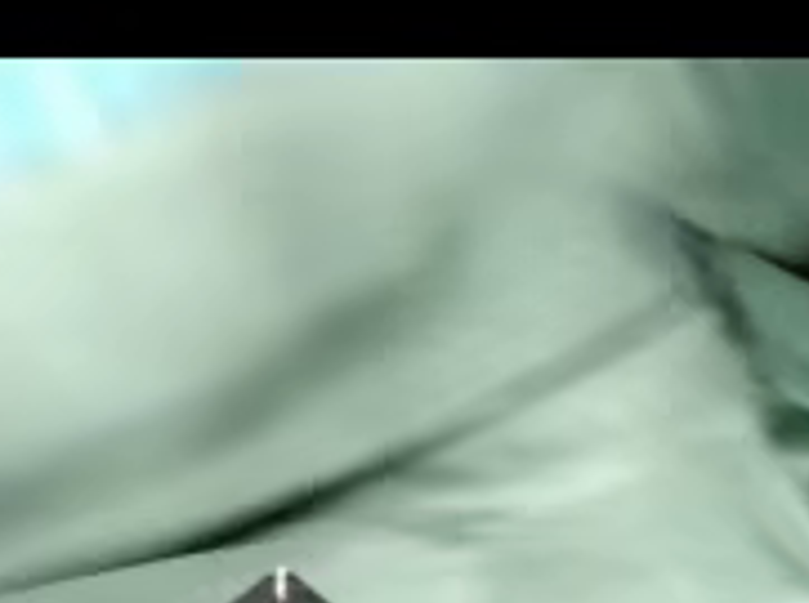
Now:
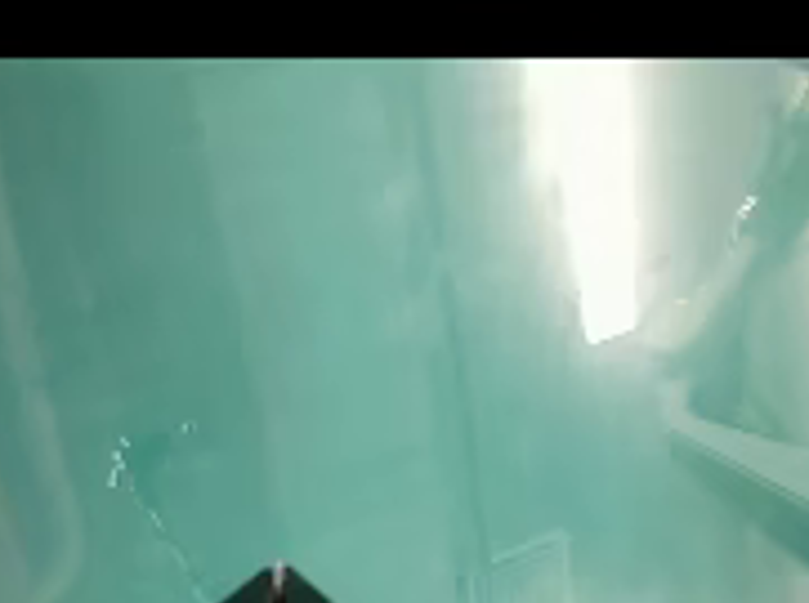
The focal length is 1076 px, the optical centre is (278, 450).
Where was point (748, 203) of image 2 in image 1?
out of view
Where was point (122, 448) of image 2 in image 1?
out of view
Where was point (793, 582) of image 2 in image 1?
out of view
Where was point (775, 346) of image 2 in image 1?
out of view
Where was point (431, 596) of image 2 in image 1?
out of view
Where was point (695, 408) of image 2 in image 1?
out of view
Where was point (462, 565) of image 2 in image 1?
out of view
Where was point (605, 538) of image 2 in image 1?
out of view
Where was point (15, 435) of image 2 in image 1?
out of view
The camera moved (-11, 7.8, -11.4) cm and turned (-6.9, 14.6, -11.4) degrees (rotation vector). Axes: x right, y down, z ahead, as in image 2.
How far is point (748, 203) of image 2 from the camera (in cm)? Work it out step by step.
Same point in image 1: out of view, so can't triangulate
Depth ≈ 49.6 cm
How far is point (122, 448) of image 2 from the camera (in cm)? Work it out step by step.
Same point in image 1: out of view, so can't triangulate
Depth ≈ 38.3 cm
